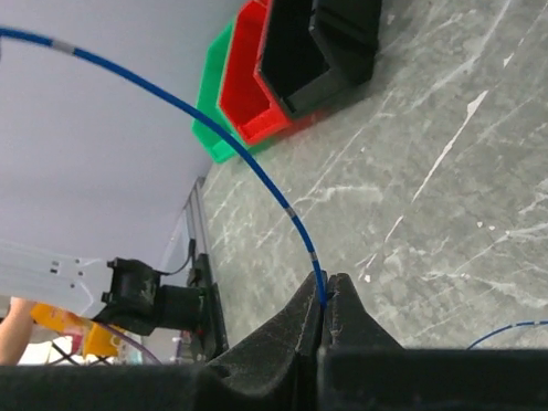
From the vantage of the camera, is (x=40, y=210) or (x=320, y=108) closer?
(x=320, y=108)

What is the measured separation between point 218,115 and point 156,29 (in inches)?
6.46

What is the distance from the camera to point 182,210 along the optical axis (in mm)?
984

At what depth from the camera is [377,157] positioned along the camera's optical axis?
431 mm

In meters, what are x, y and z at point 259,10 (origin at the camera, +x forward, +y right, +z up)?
(0.650, -0.017, 0.257)

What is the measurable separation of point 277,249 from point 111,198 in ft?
1.573

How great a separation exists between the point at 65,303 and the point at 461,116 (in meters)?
0.515

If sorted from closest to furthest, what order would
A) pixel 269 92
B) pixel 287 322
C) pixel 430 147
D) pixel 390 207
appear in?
pixel 287 322 < pixel 430 147 < pixel 390 207 < pixel 269 92

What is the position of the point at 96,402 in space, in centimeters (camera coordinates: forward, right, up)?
(3.3, -1.2, -1.3)

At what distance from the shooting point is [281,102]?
1.775 ft

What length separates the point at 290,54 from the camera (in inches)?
21.73

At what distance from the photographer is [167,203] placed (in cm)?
97.0

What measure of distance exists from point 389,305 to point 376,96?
0.207 metres

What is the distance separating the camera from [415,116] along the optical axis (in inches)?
15.56

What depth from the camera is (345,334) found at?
0.292 ft

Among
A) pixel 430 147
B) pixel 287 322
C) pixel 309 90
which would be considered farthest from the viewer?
pixel 309 90

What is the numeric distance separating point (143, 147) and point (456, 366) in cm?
89.9

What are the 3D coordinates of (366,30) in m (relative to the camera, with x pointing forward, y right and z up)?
(0.469, 0.092, 0.173)

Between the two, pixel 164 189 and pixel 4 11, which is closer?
pixel 4 11

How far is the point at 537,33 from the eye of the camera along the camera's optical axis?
0.298 meters

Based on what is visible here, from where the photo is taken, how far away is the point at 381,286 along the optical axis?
380 millimetres

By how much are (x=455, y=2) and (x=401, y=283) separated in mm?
236

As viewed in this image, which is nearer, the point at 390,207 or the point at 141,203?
the point at 390,207
